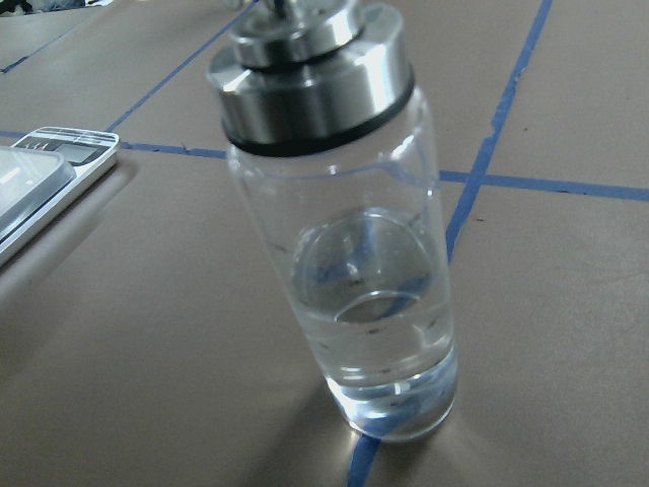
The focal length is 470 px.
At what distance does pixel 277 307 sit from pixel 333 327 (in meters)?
0.121

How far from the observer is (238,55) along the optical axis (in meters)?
0.112

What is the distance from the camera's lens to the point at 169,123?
0.477 meters

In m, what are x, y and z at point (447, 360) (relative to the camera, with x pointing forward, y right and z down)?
(0.195, 0.051, 0.049)

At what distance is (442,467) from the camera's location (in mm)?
196

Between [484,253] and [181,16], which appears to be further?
[181,16]

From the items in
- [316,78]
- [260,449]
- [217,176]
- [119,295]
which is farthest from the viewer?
[217,176]

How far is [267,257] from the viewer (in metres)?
0.307

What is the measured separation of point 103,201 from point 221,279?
0.550ft

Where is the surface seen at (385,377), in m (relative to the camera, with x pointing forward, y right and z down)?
(0.178, 0.023, 0.052)

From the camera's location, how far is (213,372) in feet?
0.838

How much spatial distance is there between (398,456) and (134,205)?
0.955ft

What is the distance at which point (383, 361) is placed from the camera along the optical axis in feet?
0.563

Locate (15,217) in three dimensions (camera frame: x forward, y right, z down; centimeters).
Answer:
(36.9, -24.5, -1.9)

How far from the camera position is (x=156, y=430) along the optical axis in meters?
0.239

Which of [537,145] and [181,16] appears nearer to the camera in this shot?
[537,145]

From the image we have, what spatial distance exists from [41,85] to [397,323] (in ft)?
2.292

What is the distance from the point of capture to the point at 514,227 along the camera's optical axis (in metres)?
0.276

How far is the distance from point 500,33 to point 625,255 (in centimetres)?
28.2

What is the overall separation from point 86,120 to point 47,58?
0.311m

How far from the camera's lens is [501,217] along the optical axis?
283mm

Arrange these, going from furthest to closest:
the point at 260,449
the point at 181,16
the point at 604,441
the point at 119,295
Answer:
1. the point at 181,16
2. the point at 119,295
3. the point at 260,449
4. the point at 604,441

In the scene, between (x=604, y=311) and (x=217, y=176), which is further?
(x=217, y=176)
